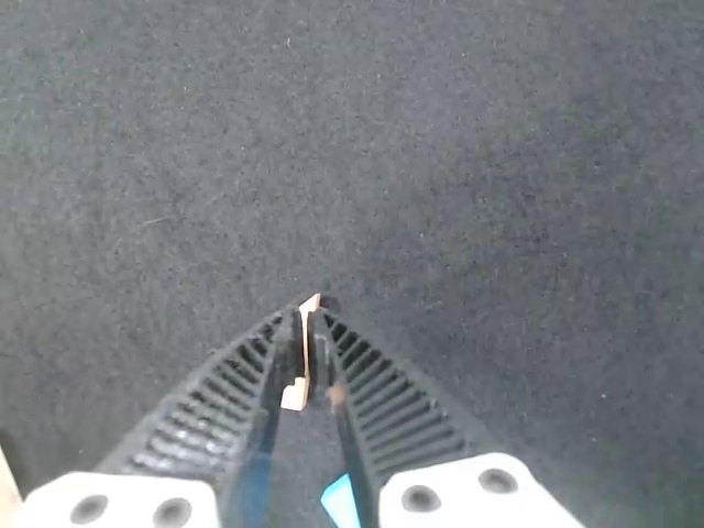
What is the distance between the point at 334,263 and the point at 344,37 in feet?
0.252

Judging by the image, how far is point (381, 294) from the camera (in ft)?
0.511

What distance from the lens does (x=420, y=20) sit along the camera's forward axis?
165 mm

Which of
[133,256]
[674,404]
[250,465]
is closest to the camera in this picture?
[250,465]

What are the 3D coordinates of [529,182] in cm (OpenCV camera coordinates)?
(5.1, -2.5, 15.3)

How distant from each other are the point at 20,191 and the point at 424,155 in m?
0.145

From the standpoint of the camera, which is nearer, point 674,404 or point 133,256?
point 674,404

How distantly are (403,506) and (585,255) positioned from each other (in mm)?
103

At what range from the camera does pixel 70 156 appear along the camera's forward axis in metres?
0.178

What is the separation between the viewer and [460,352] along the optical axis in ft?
0.493

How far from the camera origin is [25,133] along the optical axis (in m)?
0.182

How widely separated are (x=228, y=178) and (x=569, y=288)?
0.115m

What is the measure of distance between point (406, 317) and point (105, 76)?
0.139 metres

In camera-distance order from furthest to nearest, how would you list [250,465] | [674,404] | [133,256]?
[133,256]
[674,404]
[250,465]

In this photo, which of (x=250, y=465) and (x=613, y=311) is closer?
(x=250, y=465)

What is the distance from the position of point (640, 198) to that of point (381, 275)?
0.081 metres

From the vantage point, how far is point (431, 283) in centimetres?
15.4

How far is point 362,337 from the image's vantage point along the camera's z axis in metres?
0.117

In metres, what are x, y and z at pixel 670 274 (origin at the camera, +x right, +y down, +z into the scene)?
(0.089, 0.003, 0.144)

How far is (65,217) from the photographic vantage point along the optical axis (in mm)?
176

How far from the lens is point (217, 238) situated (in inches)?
6.55

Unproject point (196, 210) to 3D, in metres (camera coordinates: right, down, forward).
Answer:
(-0.057, -0.018, 0.169)
